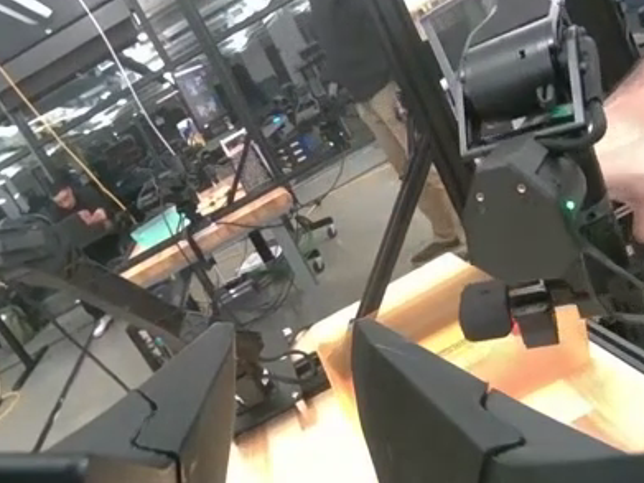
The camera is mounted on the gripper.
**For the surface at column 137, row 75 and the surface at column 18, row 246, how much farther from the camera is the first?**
317.8 centimeters

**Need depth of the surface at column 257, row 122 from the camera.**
217.8 centimeters

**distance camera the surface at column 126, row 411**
6.5 centimeters

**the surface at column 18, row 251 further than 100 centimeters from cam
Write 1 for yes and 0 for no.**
0

